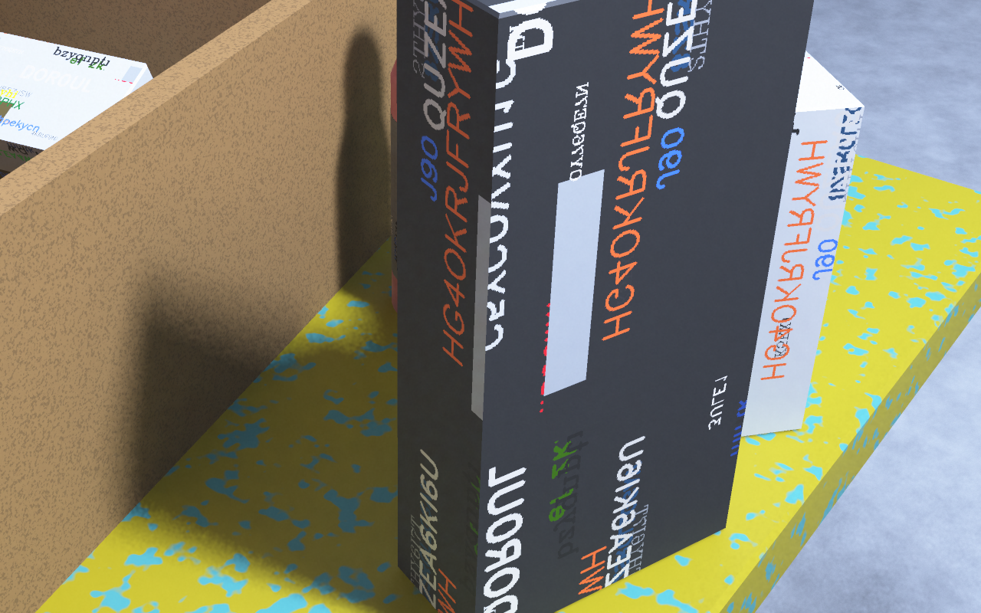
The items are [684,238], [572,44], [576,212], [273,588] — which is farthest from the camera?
[273,588]

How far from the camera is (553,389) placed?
1.159 feet

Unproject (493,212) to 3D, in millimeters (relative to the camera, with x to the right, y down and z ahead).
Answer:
(1, -21, 312)

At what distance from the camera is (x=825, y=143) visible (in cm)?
41.4

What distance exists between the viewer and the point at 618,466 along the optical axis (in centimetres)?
38.5

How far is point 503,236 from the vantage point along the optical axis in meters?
0.317

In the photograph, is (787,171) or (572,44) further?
(787,171)

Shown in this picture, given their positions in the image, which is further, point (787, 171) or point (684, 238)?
point (787, 171)

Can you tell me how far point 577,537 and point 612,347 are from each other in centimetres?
6.2

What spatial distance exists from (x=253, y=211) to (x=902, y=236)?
0.279 metres

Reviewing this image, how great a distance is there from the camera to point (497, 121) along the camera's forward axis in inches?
11.80

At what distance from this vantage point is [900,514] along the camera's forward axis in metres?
1.399

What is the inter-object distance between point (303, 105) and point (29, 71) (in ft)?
0.338

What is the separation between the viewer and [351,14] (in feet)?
1.613

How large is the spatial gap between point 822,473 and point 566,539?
11.3 centimetres

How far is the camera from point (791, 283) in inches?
17.31

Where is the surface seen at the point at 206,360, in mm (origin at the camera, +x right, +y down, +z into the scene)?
(-91, 17, 453)

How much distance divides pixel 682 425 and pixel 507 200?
110mm

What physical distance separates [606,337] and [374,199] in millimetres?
213

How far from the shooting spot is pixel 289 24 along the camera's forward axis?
1.482 ft

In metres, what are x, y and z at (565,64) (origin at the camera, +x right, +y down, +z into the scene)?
(0.016, -0.052, 0.303)

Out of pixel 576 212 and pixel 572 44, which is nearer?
pixel 572 44

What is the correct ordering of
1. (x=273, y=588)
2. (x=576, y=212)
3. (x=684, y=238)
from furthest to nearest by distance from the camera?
(x=273, y=588)
(x=684, y=238)
(x=576, y=212)
